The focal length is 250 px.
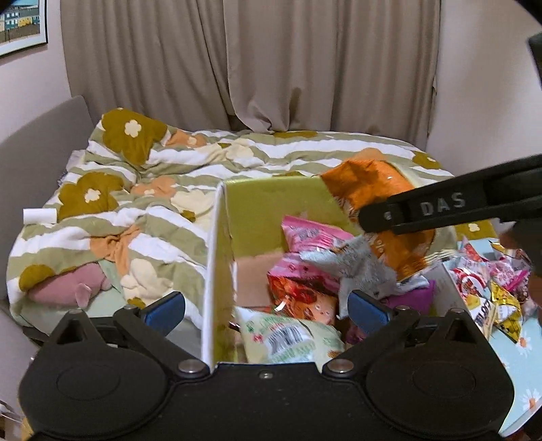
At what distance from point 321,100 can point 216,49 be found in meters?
0.62

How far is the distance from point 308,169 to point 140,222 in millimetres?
640

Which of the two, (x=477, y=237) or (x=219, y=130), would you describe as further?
(x=219, y=130)

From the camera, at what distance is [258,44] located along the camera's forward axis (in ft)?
3.14

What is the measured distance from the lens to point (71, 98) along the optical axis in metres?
0.90

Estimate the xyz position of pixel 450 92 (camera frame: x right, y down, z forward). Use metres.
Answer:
(1.035, -0.800, 0.955)

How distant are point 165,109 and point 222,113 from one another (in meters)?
0.33

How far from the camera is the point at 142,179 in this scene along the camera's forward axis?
3.076ft

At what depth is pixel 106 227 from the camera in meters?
0.62

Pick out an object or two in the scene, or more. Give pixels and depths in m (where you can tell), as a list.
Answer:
- box (216,257): 0.239 m
- green bag (291,339)

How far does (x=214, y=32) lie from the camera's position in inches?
35.39

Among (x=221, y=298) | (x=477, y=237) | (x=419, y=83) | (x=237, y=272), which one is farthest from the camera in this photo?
(x=419, y=83)

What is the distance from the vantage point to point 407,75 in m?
1.06

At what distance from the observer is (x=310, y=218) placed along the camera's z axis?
37.8 centimetres

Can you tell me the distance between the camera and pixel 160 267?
1.857 ft

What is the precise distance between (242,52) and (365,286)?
119.0 cm

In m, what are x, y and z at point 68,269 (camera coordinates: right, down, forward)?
(-0.526, 0.091, 0.514)

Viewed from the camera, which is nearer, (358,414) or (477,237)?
(358,414)
